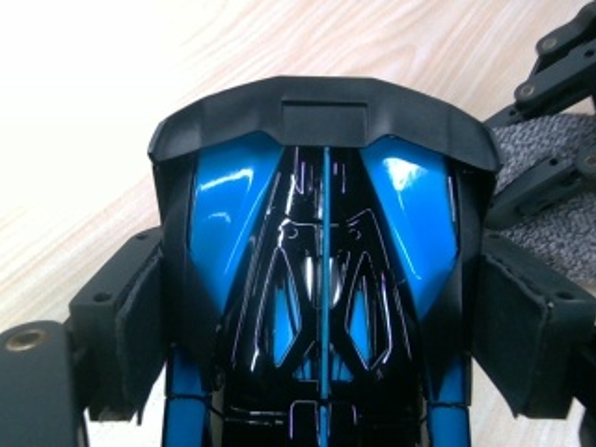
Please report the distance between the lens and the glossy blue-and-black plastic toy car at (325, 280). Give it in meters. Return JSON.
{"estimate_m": 0.079}
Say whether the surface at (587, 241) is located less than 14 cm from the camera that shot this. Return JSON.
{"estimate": false}
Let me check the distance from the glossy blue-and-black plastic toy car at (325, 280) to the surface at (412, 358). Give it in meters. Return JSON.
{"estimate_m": 0.023}
